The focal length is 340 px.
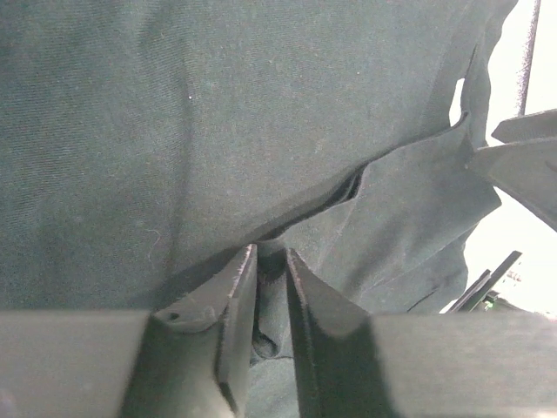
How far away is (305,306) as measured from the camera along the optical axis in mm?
83

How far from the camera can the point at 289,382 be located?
20.8 cm

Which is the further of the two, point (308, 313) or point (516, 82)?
point (516, 82)

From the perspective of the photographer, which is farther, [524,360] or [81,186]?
[81,186]

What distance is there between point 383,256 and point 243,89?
13.6cm

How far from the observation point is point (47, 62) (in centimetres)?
9.5

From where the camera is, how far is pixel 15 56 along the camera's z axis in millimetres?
91

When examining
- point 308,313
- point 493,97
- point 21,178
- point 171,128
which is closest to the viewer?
point 308,313

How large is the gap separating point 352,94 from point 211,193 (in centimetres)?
8.7

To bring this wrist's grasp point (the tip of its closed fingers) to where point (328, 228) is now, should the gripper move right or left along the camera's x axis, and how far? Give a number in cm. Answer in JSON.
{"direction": "right", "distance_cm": 3.1}

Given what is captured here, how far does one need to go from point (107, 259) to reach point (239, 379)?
70 millimetres

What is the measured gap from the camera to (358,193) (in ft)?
0.61

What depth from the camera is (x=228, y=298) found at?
0.288 ft

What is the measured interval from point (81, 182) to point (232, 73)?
66mm

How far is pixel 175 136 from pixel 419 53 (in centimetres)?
14.7

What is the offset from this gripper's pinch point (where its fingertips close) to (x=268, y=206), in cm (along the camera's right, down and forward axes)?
(0.0, -2.0, 1.1)

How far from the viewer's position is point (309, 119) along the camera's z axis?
0.16 m

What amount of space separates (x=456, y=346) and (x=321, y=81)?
0.14 metres

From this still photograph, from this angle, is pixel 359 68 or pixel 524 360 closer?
pixel 524 360

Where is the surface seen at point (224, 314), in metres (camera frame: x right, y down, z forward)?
(-0.010, 0.023, 0.076)

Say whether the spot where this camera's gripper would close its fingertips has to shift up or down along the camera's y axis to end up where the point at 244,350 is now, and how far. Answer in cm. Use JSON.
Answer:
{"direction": "down", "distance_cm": 2.0}

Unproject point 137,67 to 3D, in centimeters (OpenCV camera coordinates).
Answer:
(-4.3, -4.7, 10.9)

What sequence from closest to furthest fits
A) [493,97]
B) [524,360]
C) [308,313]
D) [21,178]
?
[524,360] < [308,313] < [21,178] < [493,97]

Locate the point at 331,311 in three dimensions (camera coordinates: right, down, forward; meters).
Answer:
(0.014, 0.023, 0.078)

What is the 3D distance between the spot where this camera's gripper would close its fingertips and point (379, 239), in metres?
0.09

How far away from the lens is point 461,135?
0.23 meters

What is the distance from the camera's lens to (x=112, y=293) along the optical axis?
0.13 meters
